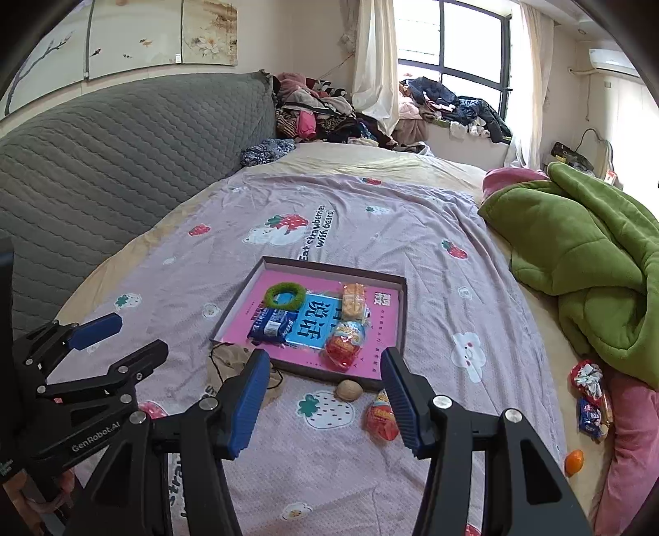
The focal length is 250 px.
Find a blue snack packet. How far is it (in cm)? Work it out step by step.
Position in the image: (273, 324)
Edges: (254, 323), (291, 328)
Size in the image = √((291 - 254)² + (328 - 323)²) = 37 px
Real size ≈ 6.2 cm
Depth = focal length × real size / size in the image = 250 × 6.2 / 37 = 41.9 cm
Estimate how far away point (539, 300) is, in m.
0.46
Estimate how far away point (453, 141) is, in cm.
210.5
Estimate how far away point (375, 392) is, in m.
0.34
